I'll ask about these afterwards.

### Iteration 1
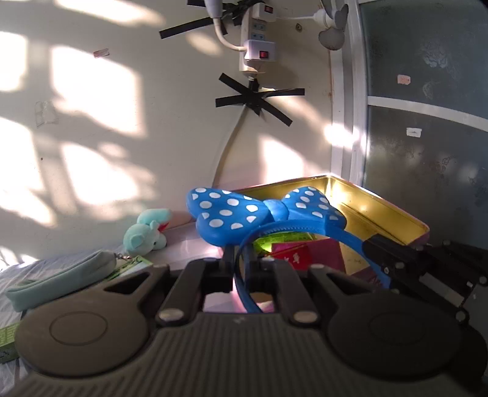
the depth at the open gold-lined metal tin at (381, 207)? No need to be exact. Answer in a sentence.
The depth is 37 centimeters.

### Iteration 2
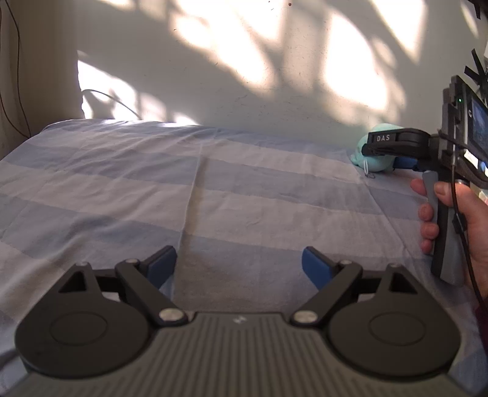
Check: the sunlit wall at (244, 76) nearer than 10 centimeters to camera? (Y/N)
N
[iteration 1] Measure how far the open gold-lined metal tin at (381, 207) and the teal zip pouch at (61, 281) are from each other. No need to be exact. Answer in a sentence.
I get 55 centimeters.
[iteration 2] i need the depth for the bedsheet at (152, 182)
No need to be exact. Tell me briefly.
About 22 centimeters from the camera.
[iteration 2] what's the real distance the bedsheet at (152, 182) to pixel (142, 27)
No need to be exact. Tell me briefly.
roughly 26 centimeters
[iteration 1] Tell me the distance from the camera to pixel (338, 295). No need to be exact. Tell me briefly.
Somewhere near 7 centimeters.
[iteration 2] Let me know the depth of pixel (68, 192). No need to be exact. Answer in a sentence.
The depth is 19 centimeters.
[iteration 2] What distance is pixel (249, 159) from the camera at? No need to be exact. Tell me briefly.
Roughly 28 centimeters from the viewpoint.
